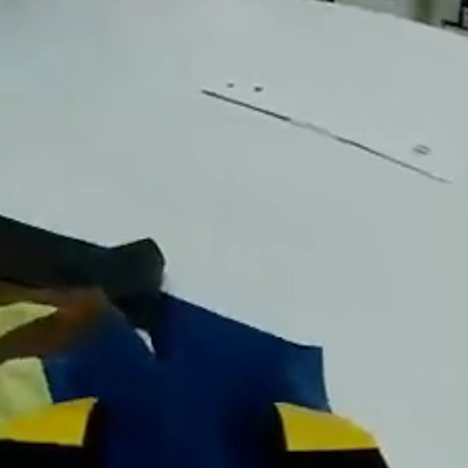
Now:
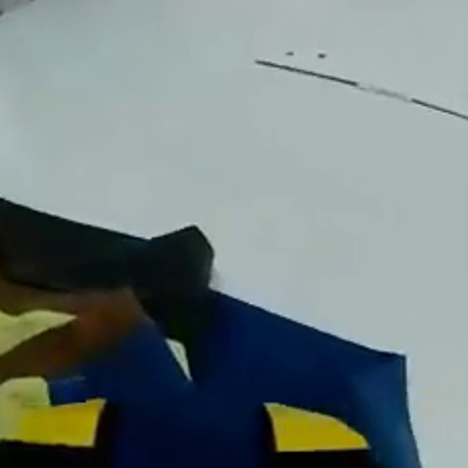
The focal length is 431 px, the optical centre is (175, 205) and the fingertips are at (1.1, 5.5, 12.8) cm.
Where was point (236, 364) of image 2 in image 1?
[184, 349]
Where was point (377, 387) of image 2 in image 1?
[300, 373]
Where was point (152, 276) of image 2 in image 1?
[109, 276]
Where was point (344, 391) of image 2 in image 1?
[273, 372]
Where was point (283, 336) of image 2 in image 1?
[221, 329]
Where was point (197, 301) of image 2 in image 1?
[148, 298]
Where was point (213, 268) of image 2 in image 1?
[164, 274]
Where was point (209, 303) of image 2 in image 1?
[160, 302]
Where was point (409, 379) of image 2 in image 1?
[325, 368]
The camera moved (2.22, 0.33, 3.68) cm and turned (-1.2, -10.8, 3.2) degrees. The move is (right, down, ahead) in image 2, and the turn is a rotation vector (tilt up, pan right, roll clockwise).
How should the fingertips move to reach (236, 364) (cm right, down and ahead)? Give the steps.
Match in image 1: (184, 349)
Lens distortion: noticeable, but triangulation still works here
With the camera's turn undone = (184, 349) rotated by (1.2, 10.8, -3.2) degrees = (274, 339)
Parallax in x = 274 - 236 = 38 px
Pixels from centre = 274 - 175 = 99 px
Depth = (focal length × move right - pixels from centre × move ahead) / parallax = (431 × 2.22 - 99 × 3.68) / 38 = (956.82 - 364.32) / 38 = 592.5 / 38 = 15.6 cm
Right of the camera ≈ 2.3 cm
Down from the camera ≈ 6.1 cm
From the fingertips = (right, down, depth) - fingertips = (2.3, 6.1, 15.6) - (1.1, 5.5, 12.8) = (1.2, 0.6, 2.8) cm
If I closed now, would that point be between the fingertips? no
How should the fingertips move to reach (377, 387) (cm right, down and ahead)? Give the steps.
Match in image 1: (300, 373)
Lens distortion: too large to triangulate
Depth ≈ 13.8 cm
Right of the camera ≈ 7.5 cm
Down from the camera ≈ 6.8 cm
From the fingertips = (right, down, depth) - fingertips = (7.5, 6.8, 13.8) - (1.1, 5.5, 12.8) = (6.4, 1.3, 1.0) cm
If I closed now, would that point be between the fingertips? no
